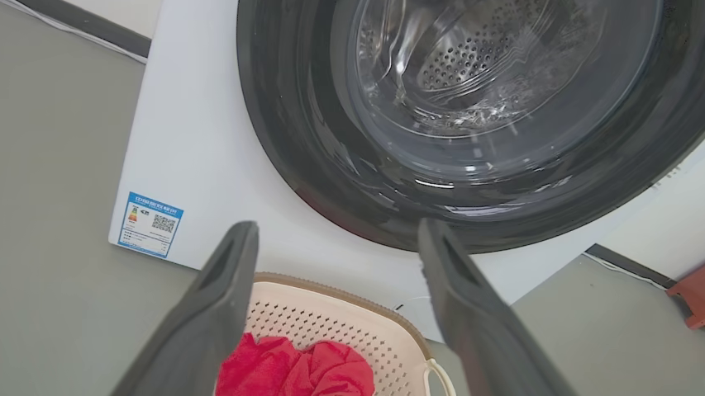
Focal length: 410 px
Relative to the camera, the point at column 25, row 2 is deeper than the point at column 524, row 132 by 0.412 meters.
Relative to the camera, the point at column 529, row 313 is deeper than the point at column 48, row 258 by 0.428 meters.
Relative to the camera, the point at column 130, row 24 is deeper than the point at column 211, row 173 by 0.455 meters.
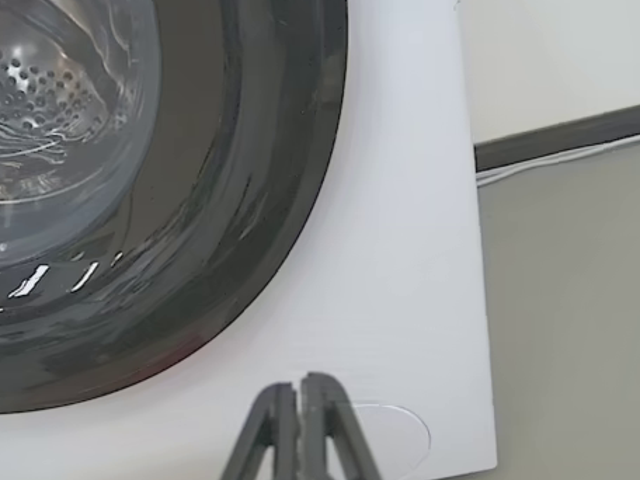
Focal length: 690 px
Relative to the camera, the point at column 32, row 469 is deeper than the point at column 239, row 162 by 0.159 meters.
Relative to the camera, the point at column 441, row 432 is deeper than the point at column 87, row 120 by 0.151 meters.
